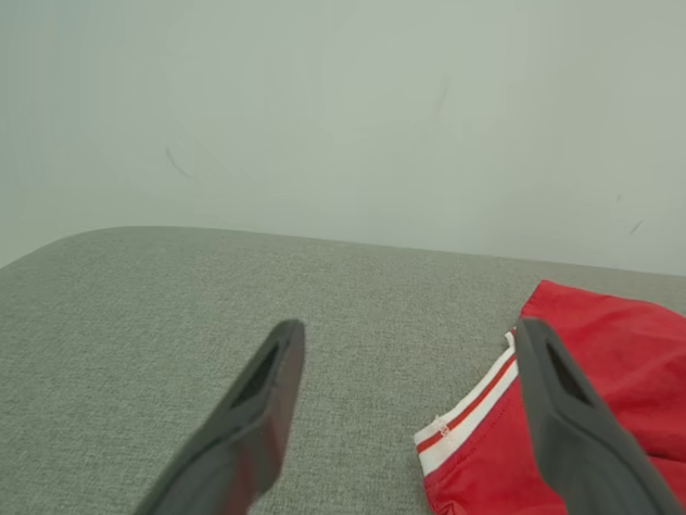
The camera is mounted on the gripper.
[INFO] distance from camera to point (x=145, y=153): 64.4 centimetres
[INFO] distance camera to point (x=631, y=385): 22.0 centimetres
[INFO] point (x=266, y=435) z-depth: 8.3 centimetres
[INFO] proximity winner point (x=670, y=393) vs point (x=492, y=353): point (x=670, y=393)
